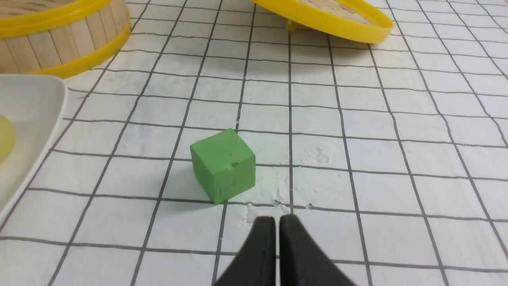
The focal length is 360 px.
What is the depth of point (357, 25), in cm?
35.3
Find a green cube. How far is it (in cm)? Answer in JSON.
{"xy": [223, 155], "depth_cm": 24.6}
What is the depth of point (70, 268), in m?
0.222
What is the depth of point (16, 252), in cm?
22.7
